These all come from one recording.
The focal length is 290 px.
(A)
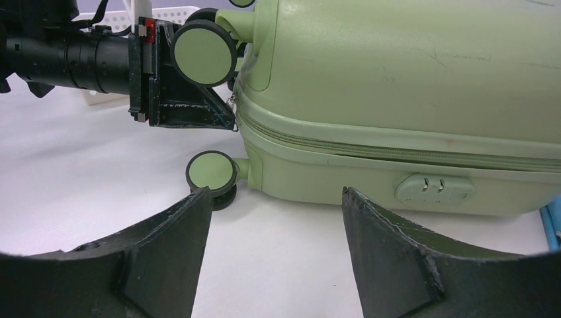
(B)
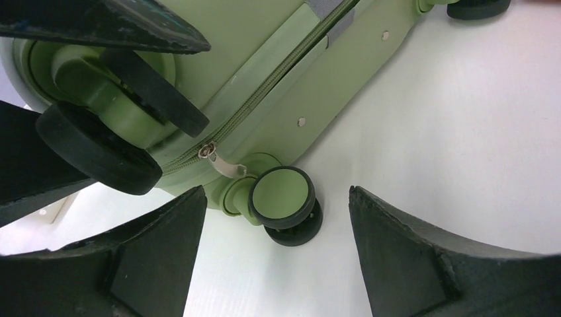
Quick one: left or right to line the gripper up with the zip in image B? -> left
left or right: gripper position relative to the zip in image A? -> left
